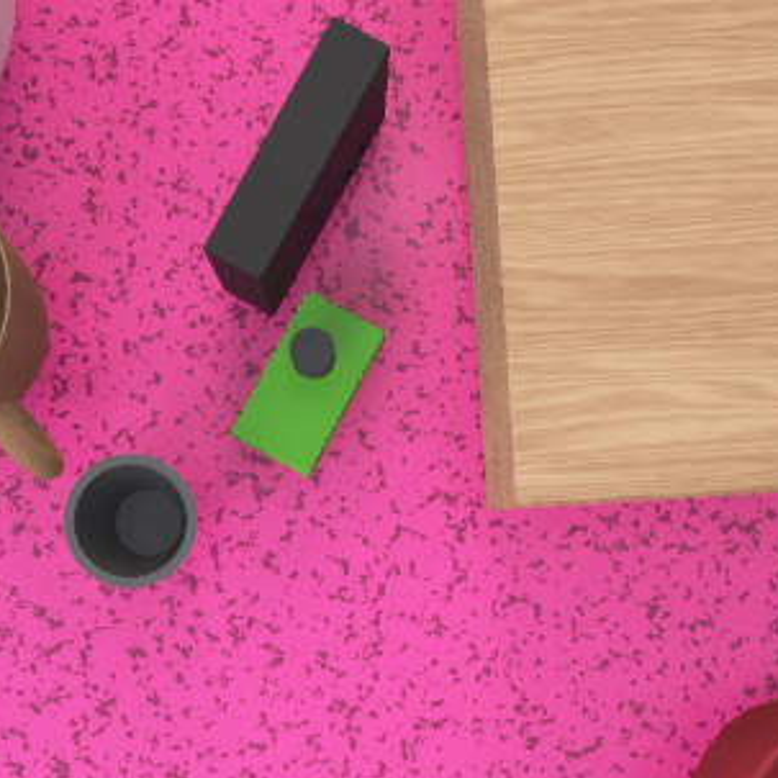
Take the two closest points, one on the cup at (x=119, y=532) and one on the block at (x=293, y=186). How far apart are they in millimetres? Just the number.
70
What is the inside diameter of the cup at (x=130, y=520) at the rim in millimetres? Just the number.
40
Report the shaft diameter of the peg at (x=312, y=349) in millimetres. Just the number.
17
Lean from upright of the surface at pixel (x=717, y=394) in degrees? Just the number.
90
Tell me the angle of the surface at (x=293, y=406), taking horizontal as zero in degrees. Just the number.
0
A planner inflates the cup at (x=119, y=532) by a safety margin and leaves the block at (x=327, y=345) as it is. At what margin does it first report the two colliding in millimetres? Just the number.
26
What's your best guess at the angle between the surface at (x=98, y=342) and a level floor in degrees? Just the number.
0
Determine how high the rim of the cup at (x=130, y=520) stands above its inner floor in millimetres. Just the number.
41
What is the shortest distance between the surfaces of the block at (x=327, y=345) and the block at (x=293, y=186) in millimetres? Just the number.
9
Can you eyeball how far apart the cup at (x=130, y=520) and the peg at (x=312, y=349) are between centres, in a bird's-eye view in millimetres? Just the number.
89
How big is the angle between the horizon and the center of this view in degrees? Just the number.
83
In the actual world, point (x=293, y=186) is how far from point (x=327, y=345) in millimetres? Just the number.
60
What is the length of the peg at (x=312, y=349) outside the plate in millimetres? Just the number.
19
